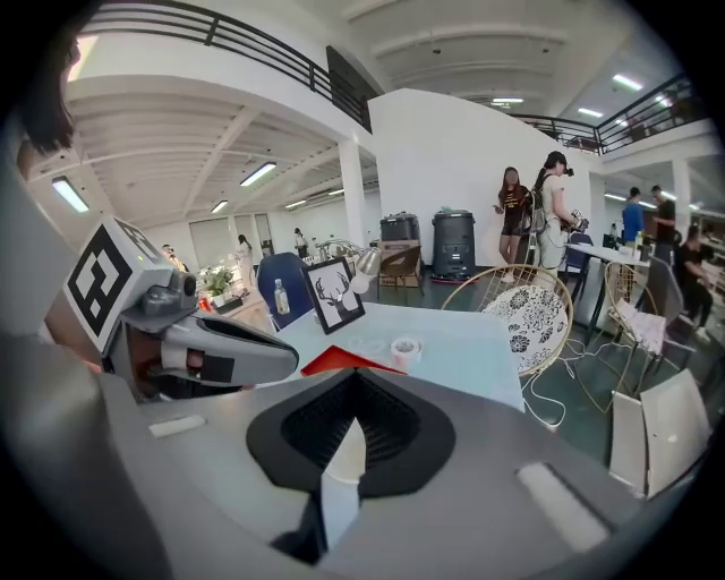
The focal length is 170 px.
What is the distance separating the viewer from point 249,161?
7.818 feet

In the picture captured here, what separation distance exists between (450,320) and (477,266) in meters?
2.731

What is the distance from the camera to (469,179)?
220.0 cm

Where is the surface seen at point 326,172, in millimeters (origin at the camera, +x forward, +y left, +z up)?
(3739, 853, 2770)

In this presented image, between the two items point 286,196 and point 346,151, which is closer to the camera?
point 346,151

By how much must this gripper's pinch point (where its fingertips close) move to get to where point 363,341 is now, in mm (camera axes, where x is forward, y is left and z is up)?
(319, -11, -92)

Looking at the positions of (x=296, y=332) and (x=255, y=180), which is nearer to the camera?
(x=296, y=332)

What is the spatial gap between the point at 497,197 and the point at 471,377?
3066mm

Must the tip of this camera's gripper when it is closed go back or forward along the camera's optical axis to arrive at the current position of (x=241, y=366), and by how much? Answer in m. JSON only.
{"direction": "back", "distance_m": 0.028}

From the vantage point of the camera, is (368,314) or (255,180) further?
(255,180)

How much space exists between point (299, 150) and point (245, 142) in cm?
103.6

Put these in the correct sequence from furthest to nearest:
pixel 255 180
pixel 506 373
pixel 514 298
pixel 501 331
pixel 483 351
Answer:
1. pixel 255 180
2. pixel 514 298
3. pixel 501 331
4. pixel 483 351
5. pixel 506 373

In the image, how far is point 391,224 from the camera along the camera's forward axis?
8.225 feet

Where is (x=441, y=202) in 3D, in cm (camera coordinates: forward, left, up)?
(253.2, -132.5, 137.6)

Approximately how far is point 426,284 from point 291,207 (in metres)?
4.637

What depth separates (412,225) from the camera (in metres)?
2.472

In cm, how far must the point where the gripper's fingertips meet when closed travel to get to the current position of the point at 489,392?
28.6

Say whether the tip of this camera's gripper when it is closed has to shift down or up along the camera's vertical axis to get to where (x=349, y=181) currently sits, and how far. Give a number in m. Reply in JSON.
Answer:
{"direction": "up", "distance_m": 1.662}

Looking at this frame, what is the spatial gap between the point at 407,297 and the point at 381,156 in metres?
2.650

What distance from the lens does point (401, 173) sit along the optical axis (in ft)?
8.845

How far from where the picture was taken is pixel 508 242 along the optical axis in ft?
6.571

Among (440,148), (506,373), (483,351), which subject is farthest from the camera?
(440,148)

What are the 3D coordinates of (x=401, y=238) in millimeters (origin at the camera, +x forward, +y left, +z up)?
(2483, -602, 699)

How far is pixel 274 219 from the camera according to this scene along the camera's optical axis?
4916mm

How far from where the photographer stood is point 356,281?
43.2 cm

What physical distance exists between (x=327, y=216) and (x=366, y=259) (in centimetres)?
496.7

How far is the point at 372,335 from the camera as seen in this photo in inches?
17.51
